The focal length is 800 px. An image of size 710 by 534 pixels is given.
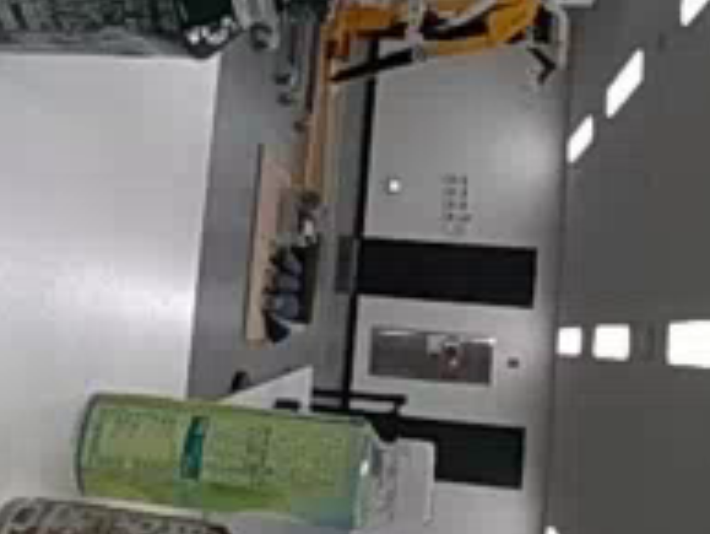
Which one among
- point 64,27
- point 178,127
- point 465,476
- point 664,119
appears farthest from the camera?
point 465,476

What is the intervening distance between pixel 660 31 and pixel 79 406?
726.9cm

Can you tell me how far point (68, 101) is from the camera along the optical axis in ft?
1.232

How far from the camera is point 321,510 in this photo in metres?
0.386

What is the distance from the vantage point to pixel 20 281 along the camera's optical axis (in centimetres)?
34.1

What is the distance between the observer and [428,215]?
10890 mm

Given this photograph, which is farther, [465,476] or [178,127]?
[465,476]

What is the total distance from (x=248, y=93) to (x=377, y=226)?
672.3 centimetres

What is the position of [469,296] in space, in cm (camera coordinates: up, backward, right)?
(-39.3, -1080.1, 150.0)

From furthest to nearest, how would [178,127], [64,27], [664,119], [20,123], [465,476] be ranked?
[465,476] > [664,119] > [178,127] > [20,123] > [64,27]

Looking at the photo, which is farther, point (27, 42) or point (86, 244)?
point (86, 244)

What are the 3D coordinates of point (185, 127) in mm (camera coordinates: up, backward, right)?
(100, -562, -122)

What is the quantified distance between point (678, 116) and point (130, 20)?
6503 millimetres

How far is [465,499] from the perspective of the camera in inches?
416.66

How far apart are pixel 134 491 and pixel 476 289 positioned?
10.536m

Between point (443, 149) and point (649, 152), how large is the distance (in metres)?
4.301

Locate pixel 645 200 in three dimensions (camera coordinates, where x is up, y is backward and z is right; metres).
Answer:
(0.560, -6.847, 2.428)

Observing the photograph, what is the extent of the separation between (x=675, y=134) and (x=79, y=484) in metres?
6.491

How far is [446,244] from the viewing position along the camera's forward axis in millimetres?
10894

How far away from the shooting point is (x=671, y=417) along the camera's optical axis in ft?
18.826

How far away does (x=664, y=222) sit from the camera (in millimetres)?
6337

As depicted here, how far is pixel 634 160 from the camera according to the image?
24.103 ft

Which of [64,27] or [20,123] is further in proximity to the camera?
[20,123]
